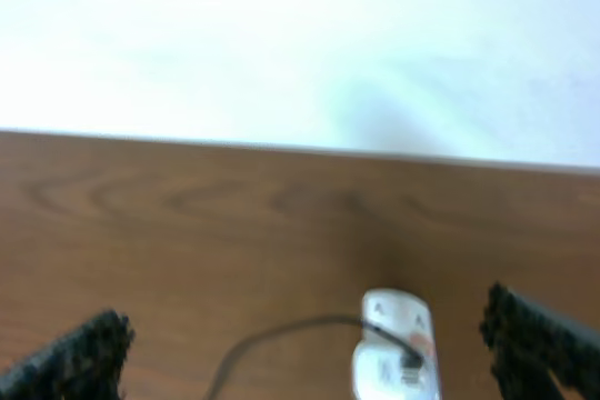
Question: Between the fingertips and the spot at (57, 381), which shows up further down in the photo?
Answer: the spot at (57, 381)

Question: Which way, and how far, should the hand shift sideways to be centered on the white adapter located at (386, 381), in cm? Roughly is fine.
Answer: right: 8

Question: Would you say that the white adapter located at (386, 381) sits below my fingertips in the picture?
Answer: yes

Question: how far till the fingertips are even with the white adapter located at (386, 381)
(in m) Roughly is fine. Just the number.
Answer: 0.14

